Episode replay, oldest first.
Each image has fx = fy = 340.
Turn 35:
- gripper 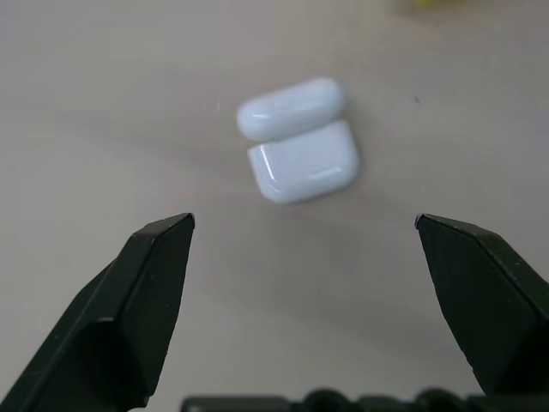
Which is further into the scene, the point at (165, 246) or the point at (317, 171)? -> point at (317, 171)
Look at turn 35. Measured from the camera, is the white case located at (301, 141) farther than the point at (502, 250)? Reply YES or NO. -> YES
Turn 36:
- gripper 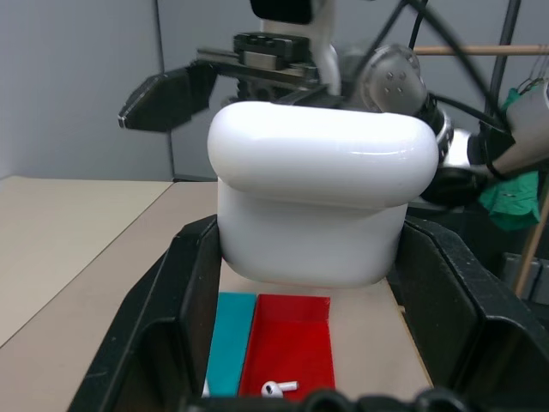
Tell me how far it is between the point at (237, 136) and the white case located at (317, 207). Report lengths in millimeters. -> 27
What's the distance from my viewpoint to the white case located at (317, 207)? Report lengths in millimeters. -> 85
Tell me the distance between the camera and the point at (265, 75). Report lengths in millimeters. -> 177
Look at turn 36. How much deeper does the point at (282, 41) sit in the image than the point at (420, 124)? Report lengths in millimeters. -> 95
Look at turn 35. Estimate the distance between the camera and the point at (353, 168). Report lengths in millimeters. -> 147
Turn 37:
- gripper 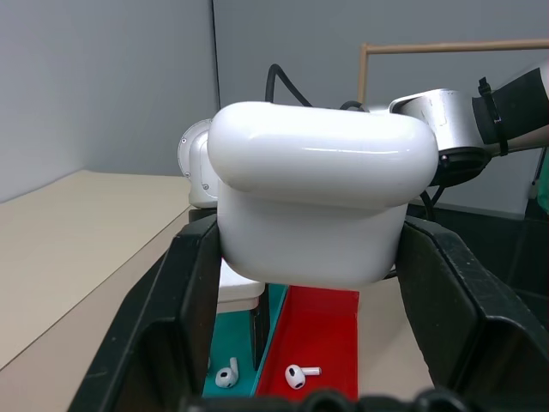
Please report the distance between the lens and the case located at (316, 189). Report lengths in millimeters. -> 76
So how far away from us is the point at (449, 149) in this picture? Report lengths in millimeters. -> 268
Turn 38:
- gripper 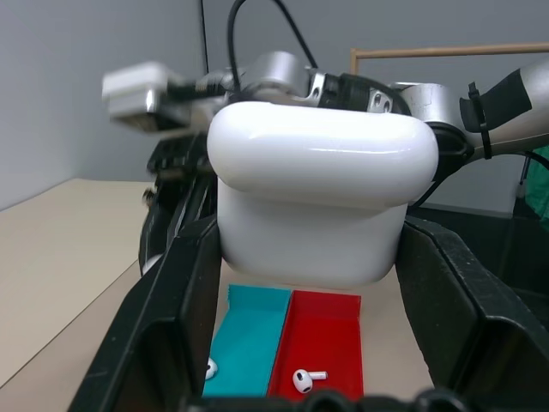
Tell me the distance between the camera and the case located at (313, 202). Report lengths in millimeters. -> 79
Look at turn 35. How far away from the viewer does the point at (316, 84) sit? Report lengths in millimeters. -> 138
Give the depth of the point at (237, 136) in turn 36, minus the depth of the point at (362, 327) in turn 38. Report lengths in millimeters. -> -240
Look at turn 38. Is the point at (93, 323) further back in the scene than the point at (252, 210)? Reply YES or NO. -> YES
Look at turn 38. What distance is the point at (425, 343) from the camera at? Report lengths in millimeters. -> 75
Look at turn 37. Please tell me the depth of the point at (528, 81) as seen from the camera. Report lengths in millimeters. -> 260
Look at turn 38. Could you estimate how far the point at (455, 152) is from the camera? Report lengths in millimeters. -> 288
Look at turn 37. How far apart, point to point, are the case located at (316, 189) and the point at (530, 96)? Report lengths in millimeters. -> 271
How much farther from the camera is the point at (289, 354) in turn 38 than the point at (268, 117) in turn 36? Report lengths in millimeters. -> 220
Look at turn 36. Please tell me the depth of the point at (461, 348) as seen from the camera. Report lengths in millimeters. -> 62
